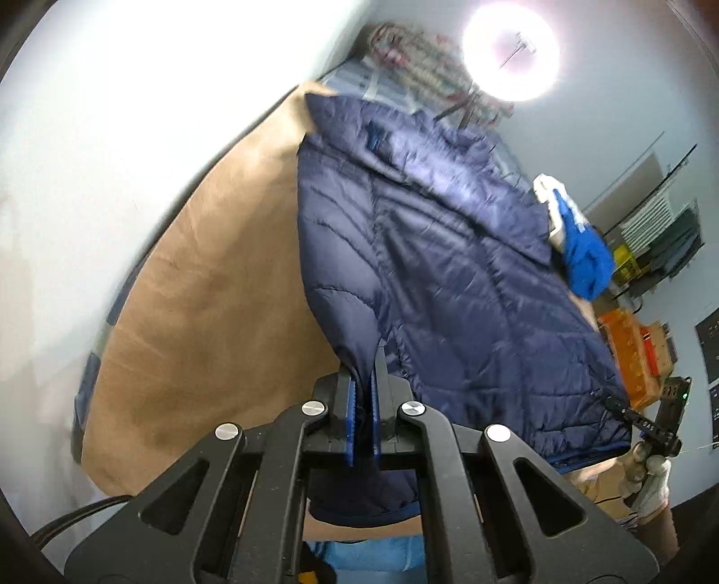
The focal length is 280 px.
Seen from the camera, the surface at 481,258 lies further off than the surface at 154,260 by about 17.5 cm.
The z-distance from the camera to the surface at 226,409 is 16.8 cm.
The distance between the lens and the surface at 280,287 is 23.2 cm.
